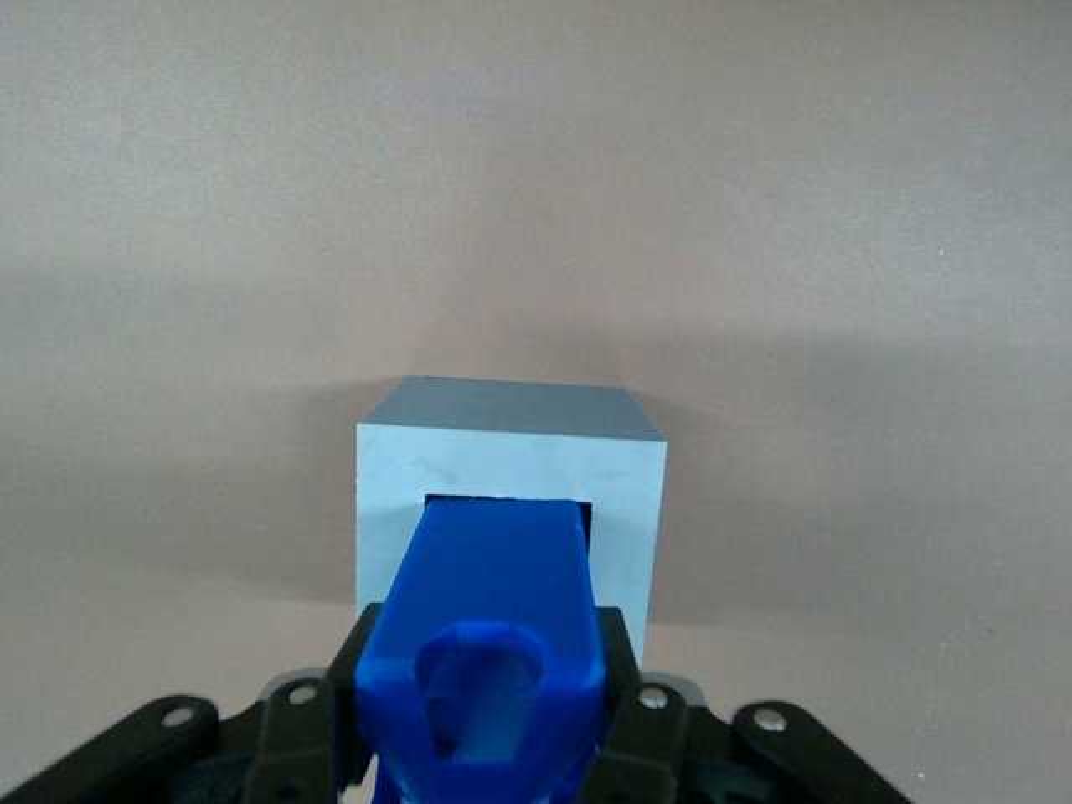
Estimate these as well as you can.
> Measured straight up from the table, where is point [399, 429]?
8.0 cm
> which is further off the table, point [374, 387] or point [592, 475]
point [592, 475]
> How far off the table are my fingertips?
11.9 cm
